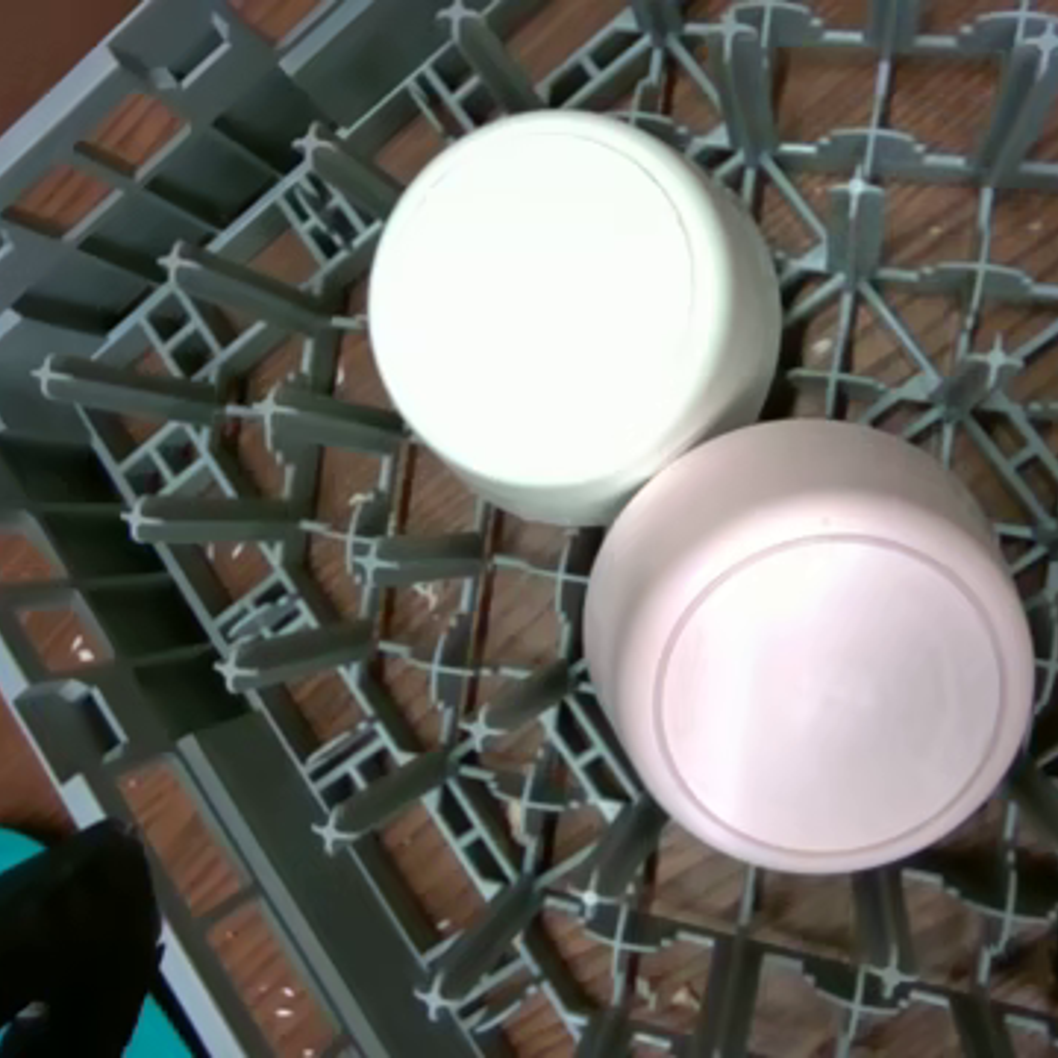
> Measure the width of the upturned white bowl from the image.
It's about 3.9 inches across.
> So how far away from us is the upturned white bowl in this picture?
8.6 inches from the camera.
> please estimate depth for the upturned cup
Close to 9.4 inches.
